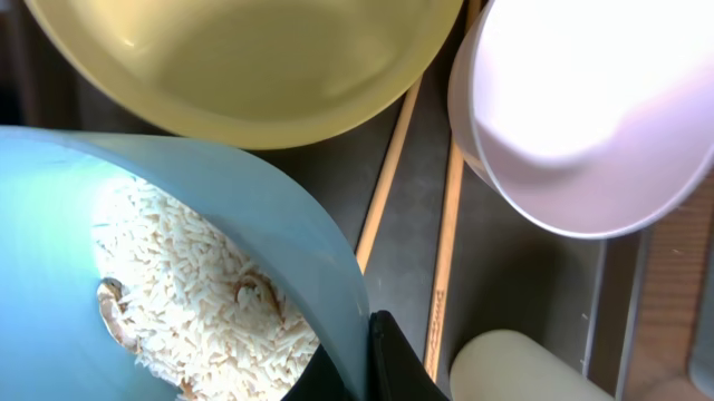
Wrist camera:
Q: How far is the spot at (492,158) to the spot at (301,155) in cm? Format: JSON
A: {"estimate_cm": 9.4}
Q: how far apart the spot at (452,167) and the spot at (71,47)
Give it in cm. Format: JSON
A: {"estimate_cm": 17.5}
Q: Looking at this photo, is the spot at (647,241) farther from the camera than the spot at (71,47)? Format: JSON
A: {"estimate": true}
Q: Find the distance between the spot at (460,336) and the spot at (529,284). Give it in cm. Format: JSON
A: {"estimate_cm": 5.0}
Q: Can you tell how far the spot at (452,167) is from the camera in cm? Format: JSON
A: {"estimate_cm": 18.7}
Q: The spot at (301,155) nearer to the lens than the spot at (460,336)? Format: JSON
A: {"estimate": true}
